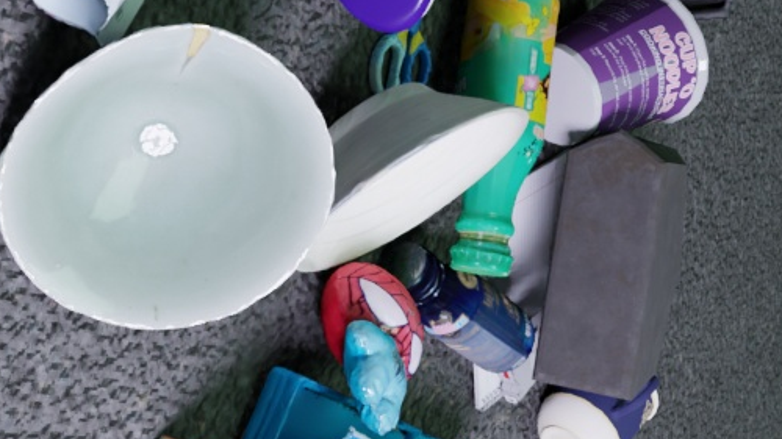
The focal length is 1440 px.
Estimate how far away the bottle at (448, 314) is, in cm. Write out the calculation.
Edge pixels: (380, 255), (530, 353)
Physical span ≈ 13.3 cm
Span in the image = √((530 − 380)² + (353 − 255)²) = 179 px
Distance = focal length × physical span / span in the image = 1440 × 13.3 / 179 = 107.0 cm
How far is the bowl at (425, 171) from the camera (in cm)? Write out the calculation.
Edge pixels: (298, 269), (522, 110)
Physical span ≈ 17.5 cm
Span in the image = √((522 − 298)² + (269 − 110)²) = 275 px
Distance = focal length × physical span / span in the image = 1440 × 17.5 / 275 = 91.6 cm
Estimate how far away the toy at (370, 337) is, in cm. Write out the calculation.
Edge pixels: (327, 277), (398, 425)
Physical span ≈ 10.7 cm
Span in the image = √((398 − 327)² + (425 − 277)²) = 164 px
Distance = focal length × physical span / span in the image = 1440 × 10.7 / 164 = 94.0 cm
